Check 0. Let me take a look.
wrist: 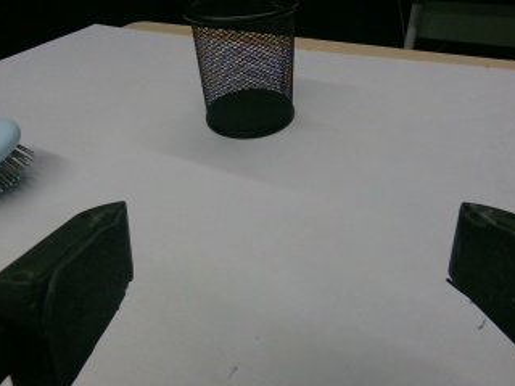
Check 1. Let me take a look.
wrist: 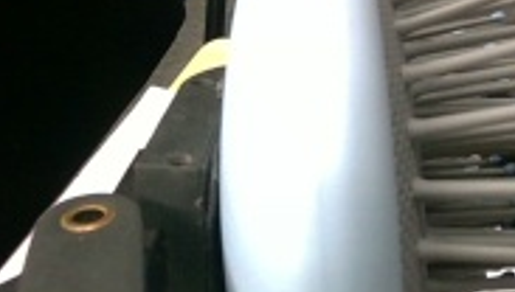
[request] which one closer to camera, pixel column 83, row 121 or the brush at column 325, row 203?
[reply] brush at column 325, row 203
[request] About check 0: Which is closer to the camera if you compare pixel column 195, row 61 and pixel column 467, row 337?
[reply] pixel column 467, row 337
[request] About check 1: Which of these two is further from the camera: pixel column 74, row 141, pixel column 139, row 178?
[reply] pixel column 74, row 141
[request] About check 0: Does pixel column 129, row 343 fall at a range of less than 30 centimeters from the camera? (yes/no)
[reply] Yes.
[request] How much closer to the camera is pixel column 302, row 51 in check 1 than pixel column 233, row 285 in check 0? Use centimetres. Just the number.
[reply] 12.9
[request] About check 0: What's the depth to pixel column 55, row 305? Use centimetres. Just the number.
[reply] 5.6
